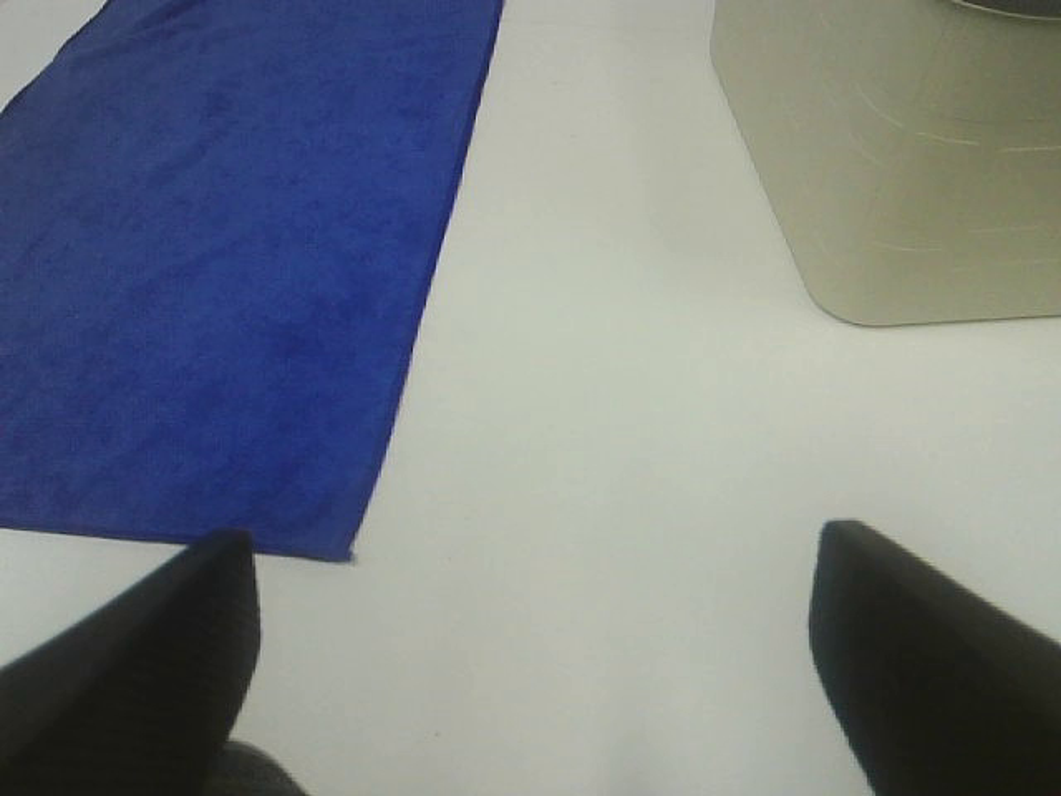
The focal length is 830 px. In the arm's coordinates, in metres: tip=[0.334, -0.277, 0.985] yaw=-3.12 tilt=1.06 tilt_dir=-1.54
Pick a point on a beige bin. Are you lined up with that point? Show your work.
Beige bin: at (896, 168)
Where the gripper would land if lowered straight down: below the picture
Offset right in the picture ≈ 0.169 m
Offset up in the picture ≈ 0.255 m
Picture right, in the arm's axes = (cos(yaw), sin(yaw)) = (cos(-3.12), sin(-3.12)) = (-1.000, -0.022)
Picture up, in the arm's axes = (-sin(yaw), cos(yaw)) = (0.022, -1.000)
Move = offset right * picture right + offset up * picture up = 0.169 * (-1.000, -0.022) + 0.255 * (0.022, -1.000) = (-0.163, -0.259) m
Goal = tip + move = (0.334, -0.277) + (-0.163, -0.259) = (0.171, -0.536) m
Distance to move = sqrt((-0.163)^2 + (-0.259)^2) = 0.306 m
Lined up (within 0.02 m)? 0.306 >= 0.02, so no
